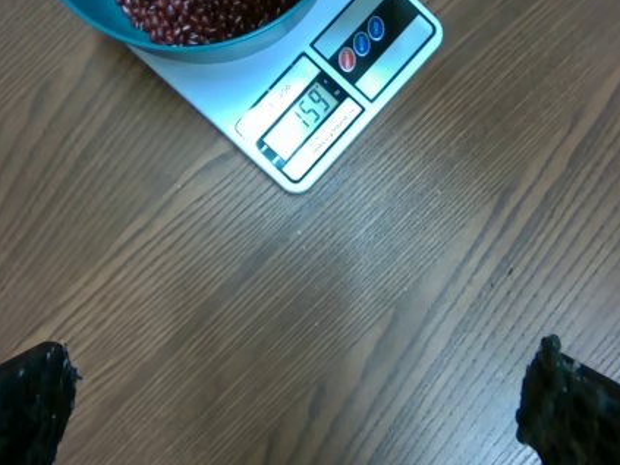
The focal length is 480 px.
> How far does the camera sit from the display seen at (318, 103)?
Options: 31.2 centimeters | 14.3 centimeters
31.2 centimeters
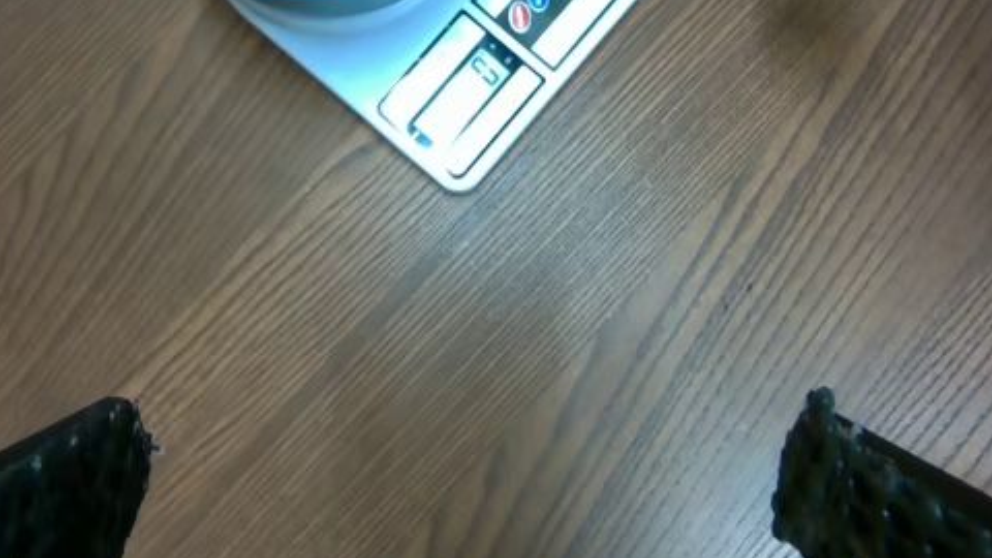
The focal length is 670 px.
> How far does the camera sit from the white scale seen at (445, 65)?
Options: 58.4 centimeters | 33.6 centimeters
33.6 centimeters
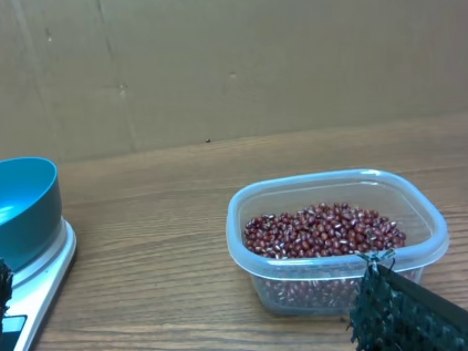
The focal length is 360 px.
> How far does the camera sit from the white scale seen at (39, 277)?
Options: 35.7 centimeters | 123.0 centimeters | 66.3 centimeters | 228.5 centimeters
35.7 centimeters
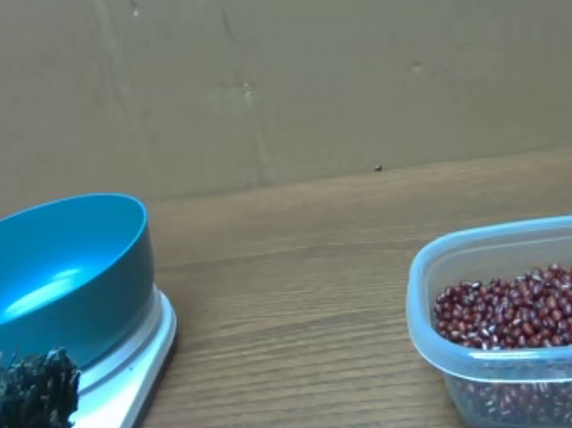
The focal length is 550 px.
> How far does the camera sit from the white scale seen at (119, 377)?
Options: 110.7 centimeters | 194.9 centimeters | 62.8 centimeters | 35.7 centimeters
35.7 centimeters
